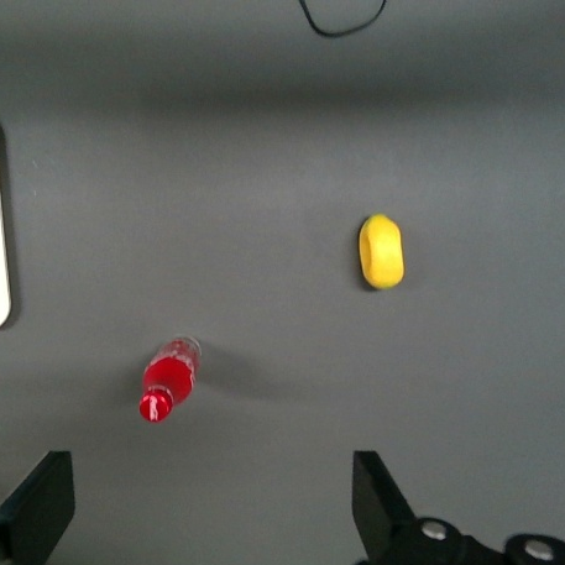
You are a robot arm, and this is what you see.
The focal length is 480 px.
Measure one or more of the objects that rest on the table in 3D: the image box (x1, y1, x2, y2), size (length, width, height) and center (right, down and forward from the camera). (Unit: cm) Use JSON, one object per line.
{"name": "red bottle", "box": [140, 336, 200, 423], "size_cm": [4.3, 4.2, 18.9], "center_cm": [-11.3, 8.9, 49.8]}
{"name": "yellow computer mouse", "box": [359, 214, 404, 289], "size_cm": [8.5, 4.1, 5.1], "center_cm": [11.2, -3.6, 57.4]}

